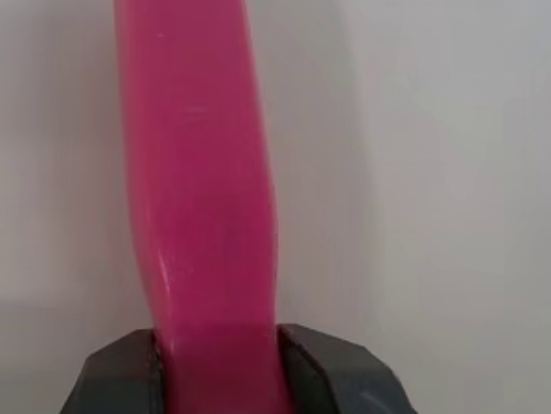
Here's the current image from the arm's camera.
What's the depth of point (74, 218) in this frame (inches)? 4.2 inches
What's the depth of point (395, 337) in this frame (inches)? 4.4 inches
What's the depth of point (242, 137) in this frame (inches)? 3.8 inches
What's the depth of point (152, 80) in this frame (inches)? 3.9 inches
